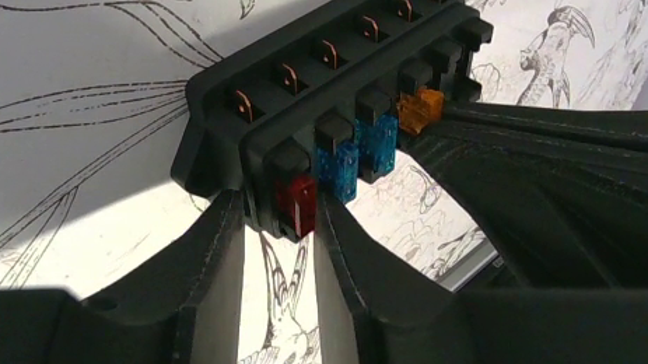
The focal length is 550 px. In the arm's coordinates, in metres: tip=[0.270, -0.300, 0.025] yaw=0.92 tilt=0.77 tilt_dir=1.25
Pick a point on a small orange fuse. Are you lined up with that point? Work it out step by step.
Small orange fuse: at (419, 109)
Where the gripper would land if it went straight down: (261, 202)
Offset right in the image ≈ 0.046 m
Offset up in the image ≈ 0.017 m
Image right, in the arm's axes = (cos(yaw), sin(yaw)) = (cos(0.92), sin(0.92)) = (0.606, 0.796)
Image up, in the arm's axes = (-sin(yaw), cos(yaw)) = (-0.796, 0.606)
Move = offset right × image right + offset up × image up = 0.046 × (0.606, 0.796) + 0.017 × (-0.796, 0.606) = (0.014, 0.047) m
Goal = tip + move = (0.270, -0.300) + (0.014, 0.047) = (0.284, -0.253) m
Length of the move = √(0.014² + 0.047²) = 0.049 m
Lined up (within 0.02 m)? 0.049 ≥ 0.02, so no
